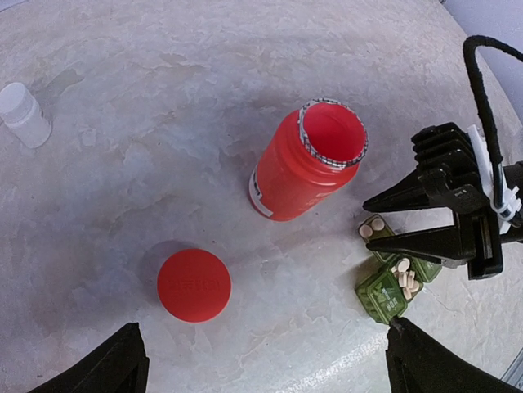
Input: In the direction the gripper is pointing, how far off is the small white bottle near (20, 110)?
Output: Close to 10.7 cm.
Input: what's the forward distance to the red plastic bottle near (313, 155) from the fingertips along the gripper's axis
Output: Something like 7.2 cm.
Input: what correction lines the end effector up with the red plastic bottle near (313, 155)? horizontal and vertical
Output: 2.4 cm to the right and 4.4 cm up to line up with the red plastic bottle near (313, 155).
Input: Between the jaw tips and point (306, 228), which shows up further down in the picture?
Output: The jaw tips are further down in the picture.
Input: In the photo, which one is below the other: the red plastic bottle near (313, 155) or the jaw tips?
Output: In the photo, the jaw tips are below the red plastic bottle near (313, 155).
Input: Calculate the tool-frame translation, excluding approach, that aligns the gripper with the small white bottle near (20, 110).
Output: In gripper coordinates, pointing the fingers straight at the small white bottle near (20, 110) calls for a shift of 18.1 cm to the left and 7.6 cm up.
